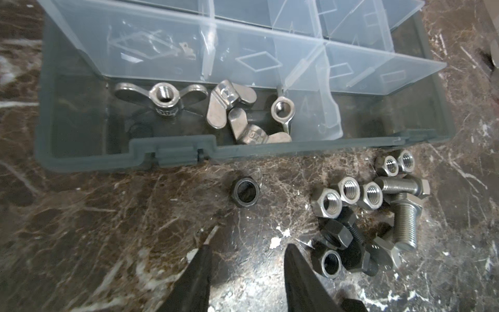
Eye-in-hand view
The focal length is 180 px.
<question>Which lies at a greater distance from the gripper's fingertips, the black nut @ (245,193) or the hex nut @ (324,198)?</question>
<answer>The hex nut</answer>
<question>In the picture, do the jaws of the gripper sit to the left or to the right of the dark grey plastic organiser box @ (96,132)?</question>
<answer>Right</answer>
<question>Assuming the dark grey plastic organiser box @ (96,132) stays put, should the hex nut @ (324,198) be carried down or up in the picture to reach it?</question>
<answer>Up</answer>
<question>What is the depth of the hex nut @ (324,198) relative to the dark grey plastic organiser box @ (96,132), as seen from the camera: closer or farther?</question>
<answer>Farther</answer>
